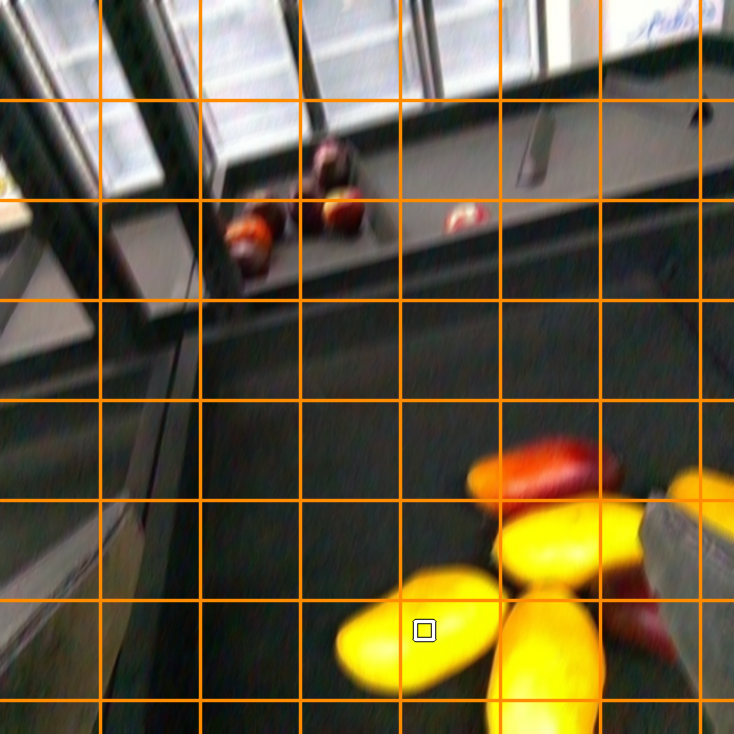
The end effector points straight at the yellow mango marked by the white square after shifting 2 inches right and 11 inches down.
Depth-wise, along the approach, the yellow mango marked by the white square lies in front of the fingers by 8 inches.
